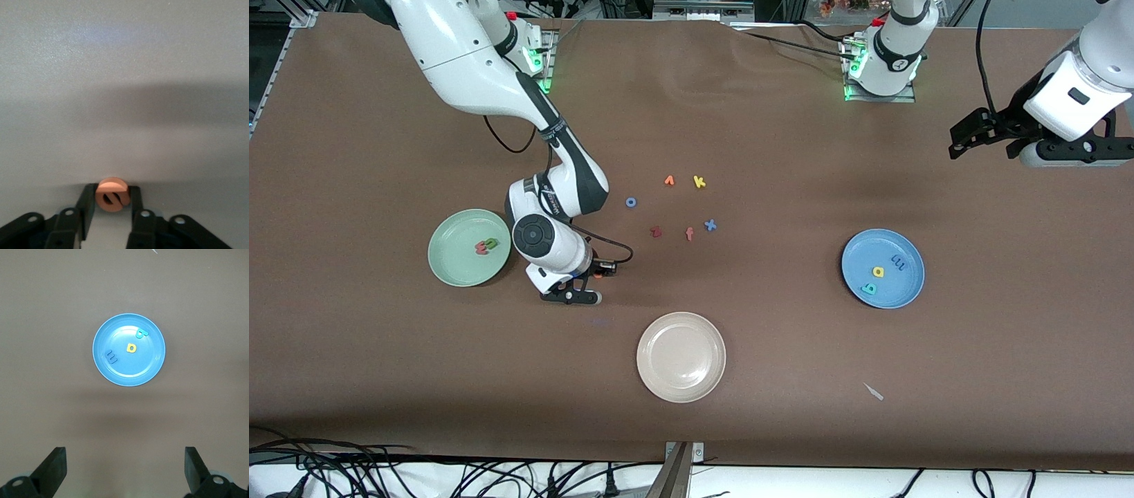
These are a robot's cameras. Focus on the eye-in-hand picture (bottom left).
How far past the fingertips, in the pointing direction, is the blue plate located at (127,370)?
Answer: 41 cm
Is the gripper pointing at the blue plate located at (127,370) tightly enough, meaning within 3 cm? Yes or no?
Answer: no
